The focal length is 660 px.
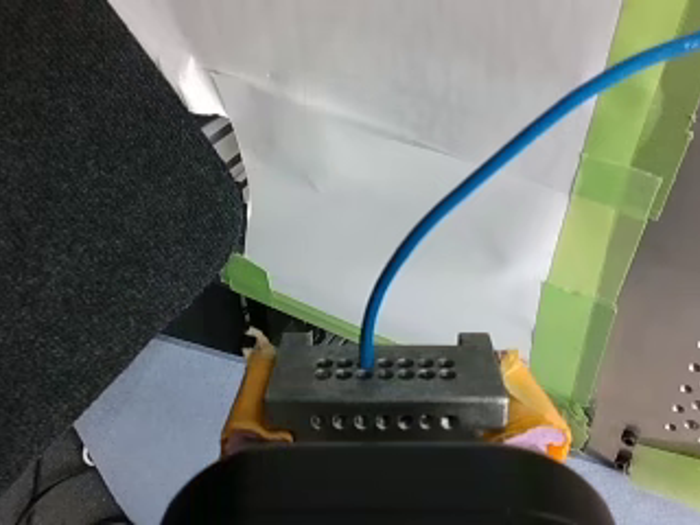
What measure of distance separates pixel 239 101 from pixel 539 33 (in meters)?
0.247

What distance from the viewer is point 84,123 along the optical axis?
0.454m

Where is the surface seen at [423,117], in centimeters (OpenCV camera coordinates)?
(4.1, -8.2, 37.1)

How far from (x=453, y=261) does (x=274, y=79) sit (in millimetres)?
168

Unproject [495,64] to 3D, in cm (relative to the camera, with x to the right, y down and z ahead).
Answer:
(7.1, -9.6, 32.1)

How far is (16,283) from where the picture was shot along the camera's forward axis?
0.425 m

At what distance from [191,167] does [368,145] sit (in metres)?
0.163

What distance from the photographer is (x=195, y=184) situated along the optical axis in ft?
1.680

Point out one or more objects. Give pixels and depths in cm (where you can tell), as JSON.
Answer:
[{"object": "black perforated block", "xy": [432, 399]}, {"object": "green tape", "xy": [563, 318], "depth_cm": 39.9}]

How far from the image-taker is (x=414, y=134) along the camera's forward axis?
382mm

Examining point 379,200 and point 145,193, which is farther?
point 145,193

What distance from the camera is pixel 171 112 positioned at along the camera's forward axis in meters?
0.499

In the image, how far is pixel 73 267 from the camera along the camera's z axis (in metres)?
0.449

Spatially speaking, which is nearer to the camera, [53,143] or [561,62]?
[561,62]

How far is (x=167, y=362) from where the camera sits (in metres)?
0.588

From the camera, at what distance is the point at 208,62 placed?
1.551 ft

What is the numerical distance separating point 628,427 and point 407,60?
10.89 inches
